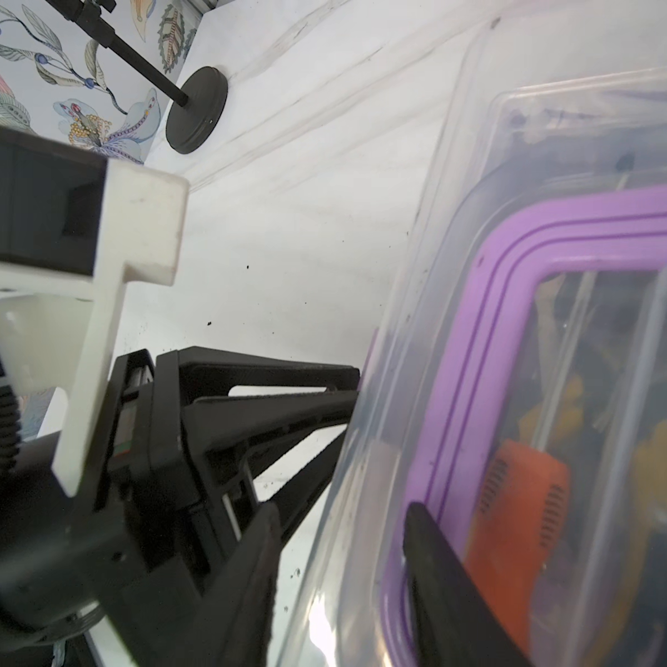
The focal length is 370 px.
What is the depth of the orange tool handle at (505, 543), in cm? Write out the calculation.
True span ≈ 1.9 cm
Edge pixels: (470, 535), (549, 555)
Span in pixels = √((549 - 470)² + (555 - 535)²) = 81 px
Distance from the camera = focal length × true span / span in pixels = 370 × 1.9 / 81 = 8.7 cm
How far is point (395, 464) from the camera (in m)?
0.105
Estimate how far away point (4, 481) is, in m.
0.116
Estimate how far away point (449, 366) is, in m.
0.102
